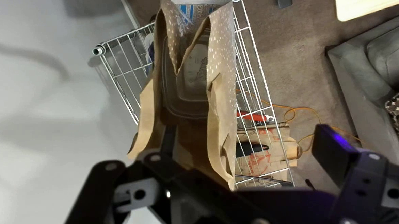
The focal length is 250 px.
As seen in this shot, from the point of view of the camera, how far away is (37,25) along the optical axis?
27.03 inches

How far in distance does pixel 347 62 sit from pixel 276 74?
17.45 inches

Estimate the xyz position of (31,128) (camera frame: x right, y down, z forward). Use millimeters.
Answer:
(-367, 36, 547)

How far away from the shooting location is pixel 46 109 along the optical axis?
1.996ft

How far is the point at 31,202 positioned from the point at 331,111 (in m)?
1.86

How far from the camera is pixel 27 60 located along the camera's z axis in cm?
60.3

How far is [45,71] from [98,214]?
685mm

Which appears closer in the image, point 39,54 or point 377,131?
point 39,54

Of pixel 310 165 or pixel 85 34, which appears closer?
pixel 85 34

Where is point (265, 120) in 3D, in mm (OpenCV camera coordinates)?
(265, 36, 1006)

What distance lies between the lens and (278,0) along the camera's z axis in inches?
57.23

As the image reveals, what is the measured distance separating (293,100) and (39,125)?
160.1 cm

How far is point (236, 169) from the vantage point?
1.17 metres

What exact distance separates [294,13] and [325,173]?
1317mm

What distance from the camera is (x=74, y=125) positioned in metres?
0.68

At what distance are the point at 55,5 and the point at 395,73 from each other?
58.83 inches

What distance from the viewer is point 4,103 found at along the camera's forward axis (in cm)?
50.6

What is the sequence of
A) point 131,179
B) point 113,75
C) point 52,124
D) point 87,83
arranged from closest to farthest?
point 131,179
point 52,124
point 113,75
point 87,83

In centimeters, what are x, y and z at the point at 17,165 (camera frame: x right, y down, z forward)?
(-35.5, 10.5, 48.9)

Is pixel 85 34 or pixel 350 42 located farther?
pixel 350 42

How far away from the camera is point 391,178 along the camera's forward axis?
0.358 ft

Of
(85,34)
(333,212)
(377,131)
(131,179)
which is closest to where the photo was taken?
(333,212)

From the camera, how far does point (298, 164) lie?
2031 millimetres
